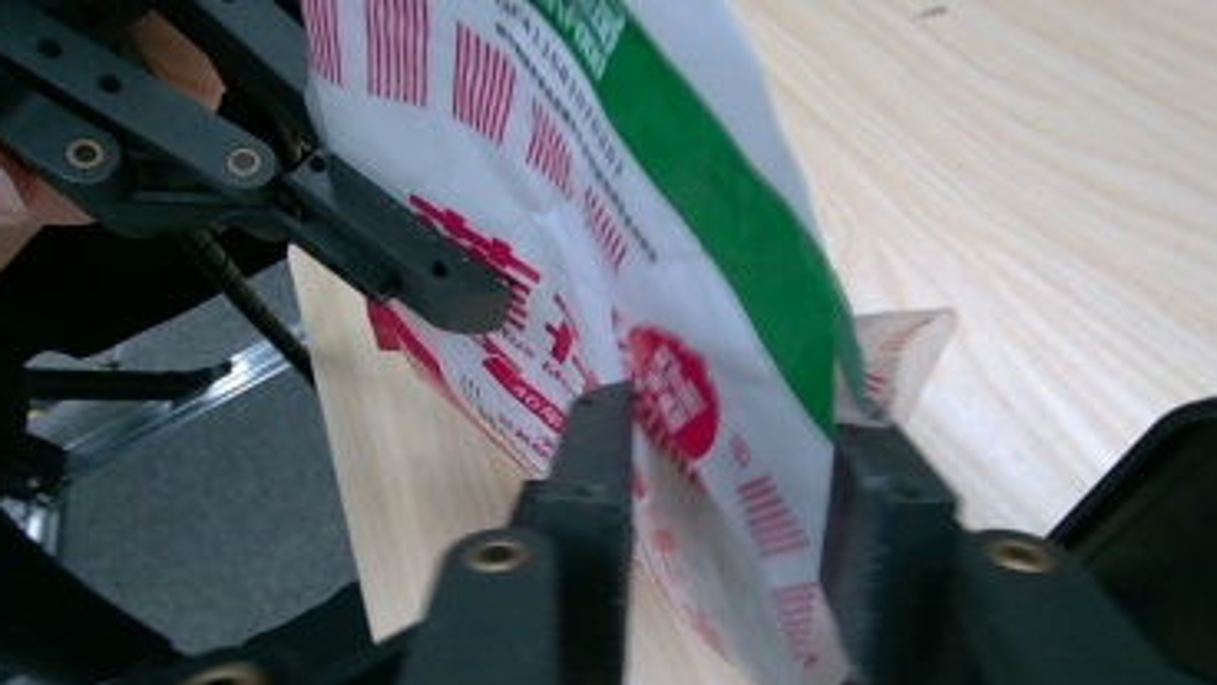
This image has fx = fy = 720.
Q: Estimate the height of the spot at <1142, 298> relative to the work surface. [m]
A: It's 0.000 meters up.
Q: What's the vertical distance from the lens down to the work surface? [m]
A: It's 0.246 meters up.
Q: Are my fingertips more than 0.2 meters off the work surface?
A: no
